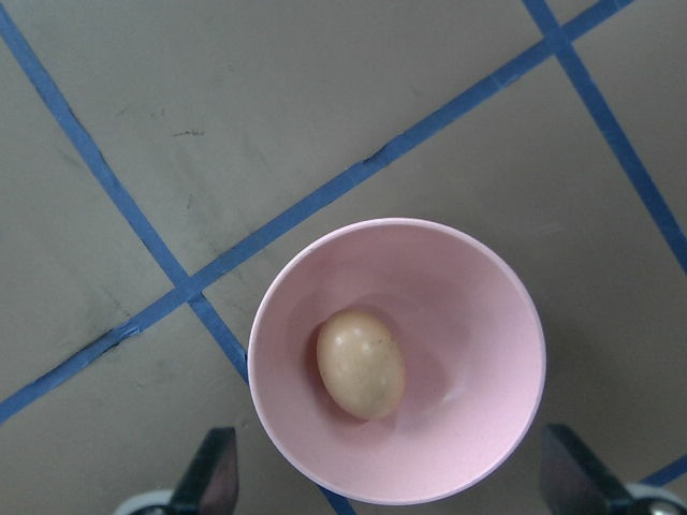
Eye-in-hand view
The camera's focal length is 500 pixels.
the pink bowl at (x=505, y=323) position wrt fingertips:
Right: 6 cm / up: 2 cm / forward: 8 cm
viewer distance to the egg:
25 cm
